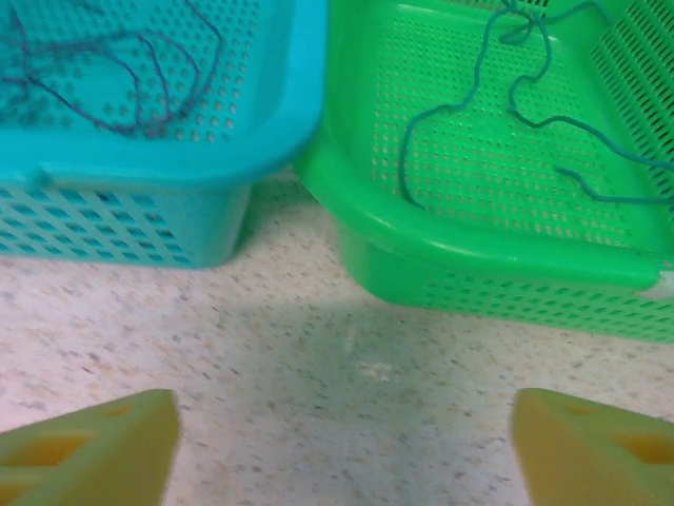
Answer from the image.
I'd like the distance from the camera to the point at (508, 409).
18.7 centimeters
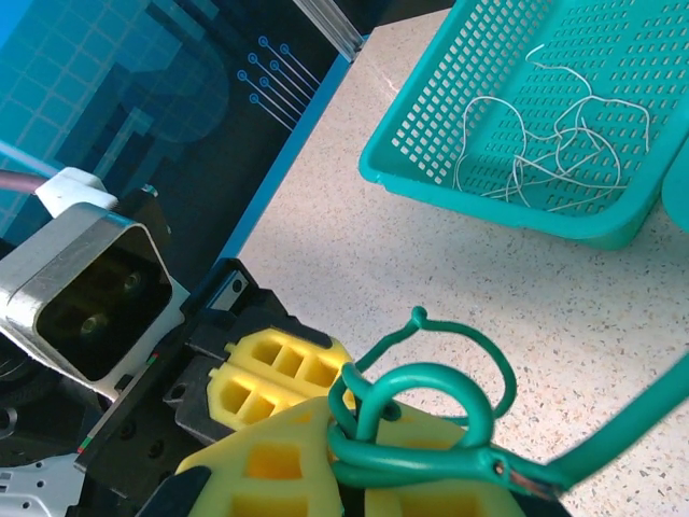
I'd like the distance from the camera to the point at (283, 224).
67.7 centimeters
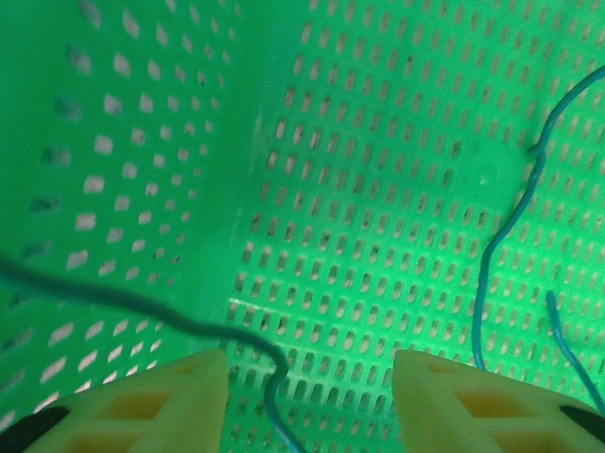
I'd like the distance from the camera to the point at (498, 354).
15.5 centimeters
